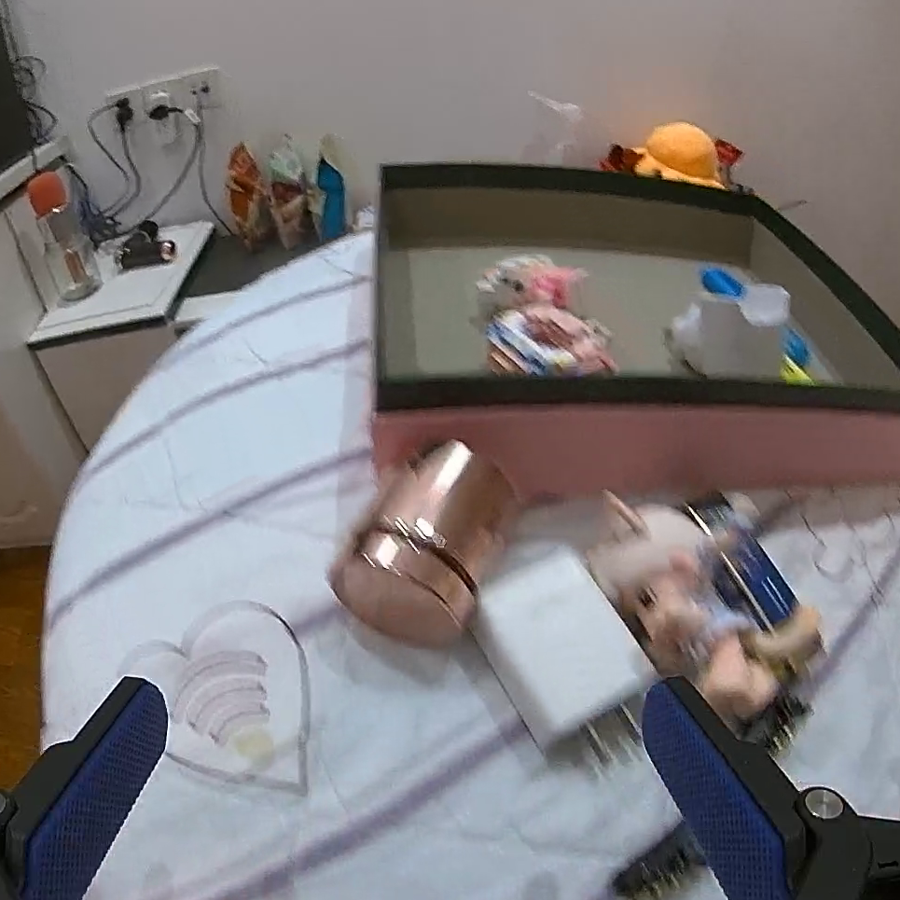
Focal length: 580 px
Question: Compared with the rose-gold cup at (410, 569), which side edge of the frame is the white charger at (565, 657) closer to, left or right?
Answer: right

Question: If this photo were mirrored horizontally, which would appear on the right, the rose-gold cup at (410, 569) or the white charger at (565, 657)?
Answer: the rose-gold cup

